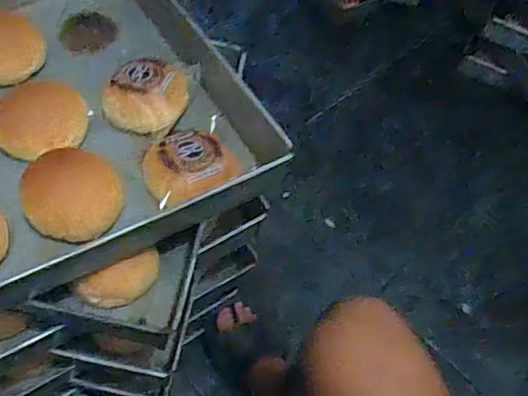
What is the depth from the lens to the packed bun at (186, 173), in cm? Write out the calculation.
Edges: (146, 187), (230, 149)
True size across the view ≈ 9.5 cm
Size in pixels = √((230 − 146)² + (187 − 149)²) = 92 px
Focal length ≈ 530 px
Depth = focal length × true size / size in pixels = 530 × 9.5 / 92 = 54.7 cm
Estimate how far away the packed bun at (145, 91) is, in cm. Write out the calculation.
Edges: (101, 96), (189, 96)
True size across the view ≈ 9.8 cm
Size in pixels = 189 − 101 = 88 px
Depth = focal length × true size / size in pixels = 530 × 9.8 / 88 = 59.0 cm
